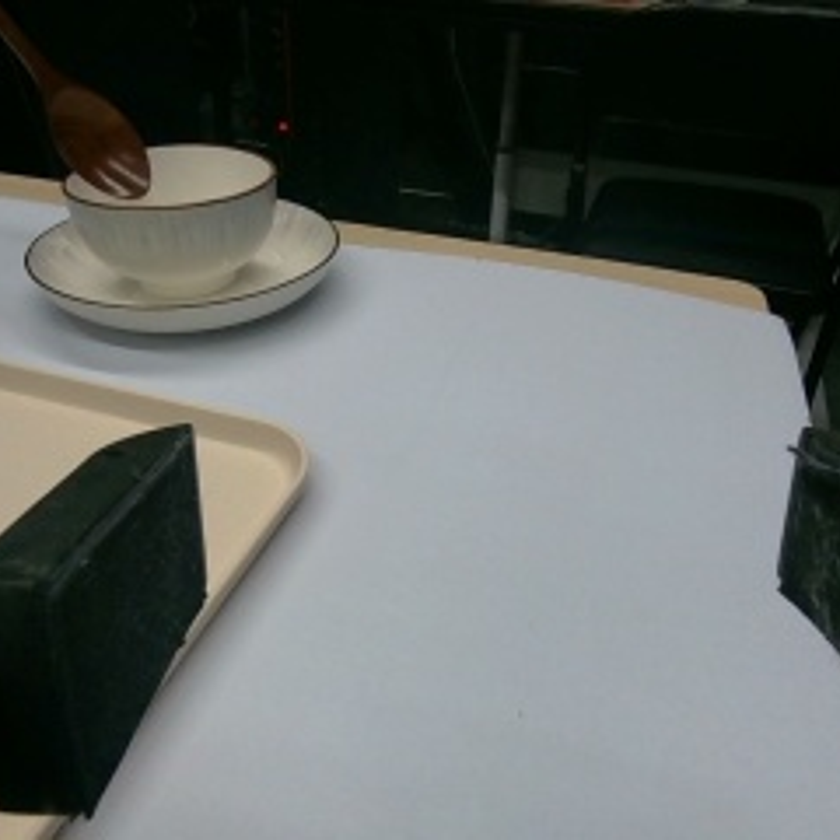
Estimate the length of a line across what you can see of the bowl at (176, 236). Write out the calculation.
True size ≈ 10.5 cm
Edges: (71, 220), (271, 220)
Apparent size = 271 - 71 = 200 px
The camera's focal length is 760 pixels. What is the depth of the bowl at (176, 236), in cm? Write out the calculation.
Distance from the camera = focal length · true size / apparent size = 760 · 10.5 / 200 = 39.9 cm
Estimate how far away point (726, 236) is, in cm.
121.9
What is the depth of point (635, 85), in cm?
104.0
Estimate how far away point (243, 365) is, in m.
0.399
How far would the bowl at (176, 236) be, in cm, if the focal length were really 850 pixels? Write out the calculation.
Distance from the camera = focal length · true size / apparent size = 850 · 10.5 / 200 = 44.6 cm
